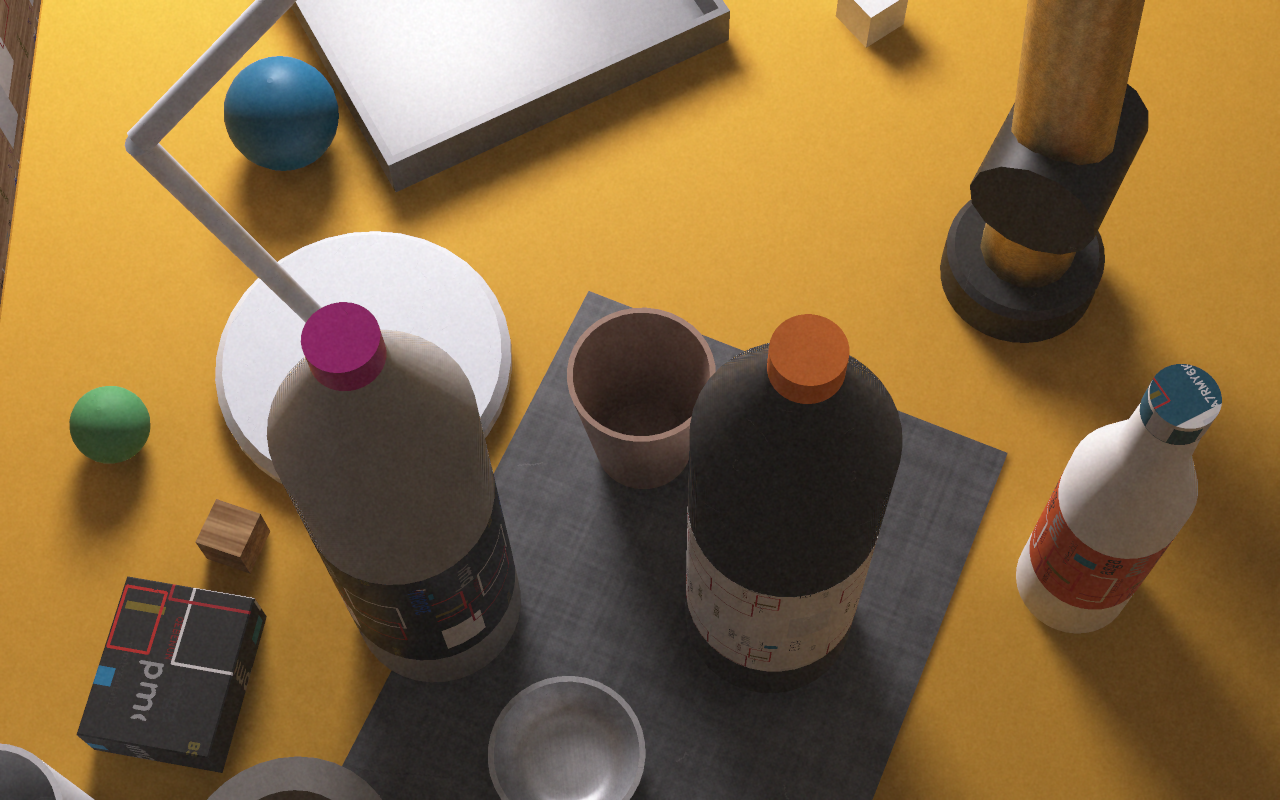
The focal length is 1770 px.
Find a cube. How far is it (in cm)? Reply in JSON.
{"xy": [233, 536], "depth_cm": 93.9}
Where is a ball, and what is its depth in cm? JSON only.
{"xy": [281, 113], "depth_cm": 101.2}
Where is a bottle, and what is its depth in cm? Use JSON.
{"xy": [785, 504], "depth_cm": 70.4}
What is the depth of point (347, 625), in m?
0.945
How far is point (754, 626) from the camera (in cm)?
82.7
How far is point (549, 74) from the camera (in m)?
1.090
